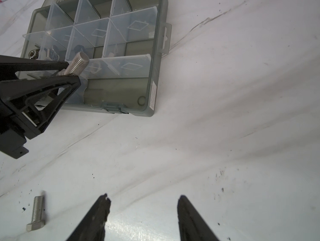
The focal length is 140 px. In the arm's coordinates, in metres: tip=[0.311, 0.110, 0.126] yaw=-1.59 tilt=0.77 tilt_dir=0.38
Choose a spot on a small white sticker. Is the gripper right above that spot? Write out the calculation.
Small white sticker: pixel (153, 89)
Spot straight below the gripper: (169, 178)
Gap right in the picture ≈ -0.009 m
Gap up in the picture ≈ 0.111 m
Picture right, in the arm's axes = (cos(yaw), sin(yaw)) = (cos(-1.59), sin(-1.59)) = (-0.019, -1.000)
Picture up, in the arm's axes = (-sin(yaw), cos(yaw)) = (1.000, -0.019)
Move = gap right × picture right + gap up × picture up = -0.009 × (-0.019, -1.000) + 0.111 × (1.000, -0.019) = (0.111, 0.007) m
Target = tip + move = (0.311, 0.110) + (0.111, 0.007) = (0.422, 0.117) m
Length of the move = √(0.111² + 0.007²) = 0.111 m
Lined up (within 0.02 m)? 0.111 ≥ 0.02, so no
